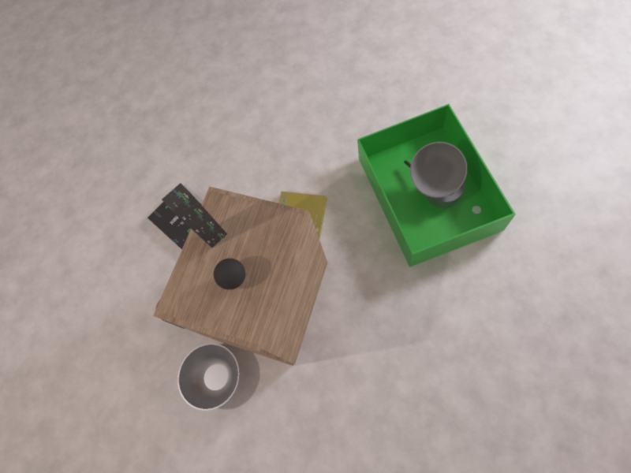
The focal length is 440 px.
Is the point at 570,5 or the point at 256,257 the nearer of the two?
the point at 256,257

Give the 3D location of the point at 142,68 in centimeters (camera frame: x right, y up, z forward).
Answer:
(-67.7, 65.6, 171.7)

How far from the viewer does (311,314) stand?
1.284 m

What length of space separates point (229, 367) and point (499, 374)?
0.737 meters

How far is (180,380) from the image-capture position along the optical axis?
120.9cm

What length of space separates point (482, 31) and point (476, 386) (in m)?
1.207

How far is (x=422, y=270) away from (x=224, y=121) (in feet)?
2.857

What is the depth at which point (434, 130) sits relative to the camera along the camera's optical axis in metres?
1.440

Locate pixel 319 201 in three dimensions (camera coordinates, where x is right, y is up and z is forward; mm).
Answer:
(11, 111, 1384)

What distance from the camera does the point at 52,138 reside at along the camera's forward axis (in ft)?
5.425

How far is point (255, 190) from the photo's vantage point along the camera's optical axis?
1456mm

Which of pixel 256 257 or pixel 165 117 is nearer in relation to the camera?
pixel 256 257

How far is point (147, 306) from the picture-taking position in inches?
53.63

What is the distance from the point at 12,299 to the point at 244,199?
96.9 centimetres

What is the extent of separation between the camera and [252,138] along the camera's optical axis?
1.532m

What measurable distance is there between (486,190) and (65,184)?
1.428m

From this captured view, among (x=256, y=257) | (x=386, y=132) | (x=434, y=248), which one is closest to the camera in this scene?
(x=256, y=257)

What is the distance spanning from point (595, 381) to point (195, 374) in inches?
42.03

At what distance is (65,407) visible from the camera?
1284mm

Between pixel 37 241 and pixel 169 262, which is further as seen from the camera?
pixel 37 241

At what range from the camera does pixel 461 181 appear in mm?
1262

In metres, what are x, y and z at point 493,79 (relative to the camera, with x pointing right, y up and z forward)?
(0.602, 0.533, 1.486)

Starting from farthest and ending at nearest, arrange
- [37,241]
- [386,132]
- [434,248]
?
[37,241], [386,132], [434,248]
